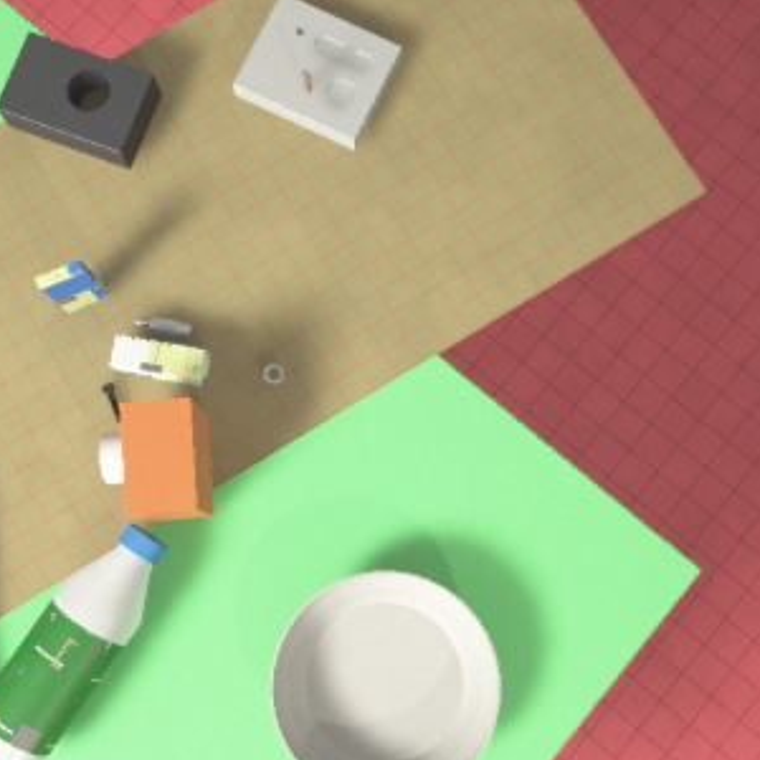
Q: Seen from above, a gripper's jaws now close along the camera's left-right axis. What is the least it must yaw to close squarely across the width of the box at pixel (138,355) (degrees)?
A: 82
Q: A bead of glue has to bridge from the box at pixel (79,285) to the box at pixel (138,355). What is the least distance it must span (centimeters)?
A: 3.5
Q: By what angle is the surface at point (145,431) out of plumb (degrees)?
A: 90
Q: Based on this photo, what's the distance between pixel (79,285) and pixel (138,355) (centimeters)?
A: 5.9
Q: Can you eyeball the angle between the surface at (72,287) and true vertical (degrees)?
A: 1
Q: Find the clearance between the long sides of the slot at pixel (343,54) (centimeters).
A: 1.5
